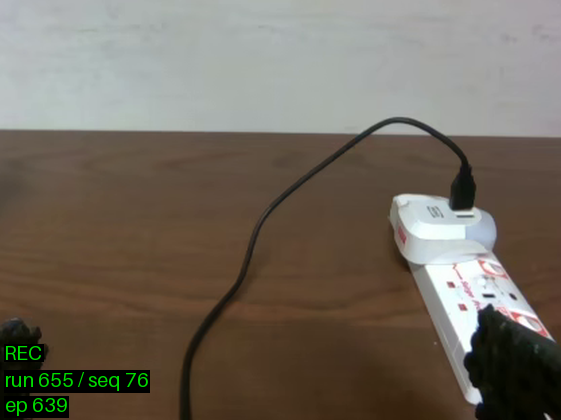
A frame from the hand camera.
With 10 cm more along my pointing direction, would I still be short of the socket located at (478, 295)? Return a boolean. True
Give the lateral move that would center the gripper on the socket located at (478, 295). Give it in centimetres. right 16.2
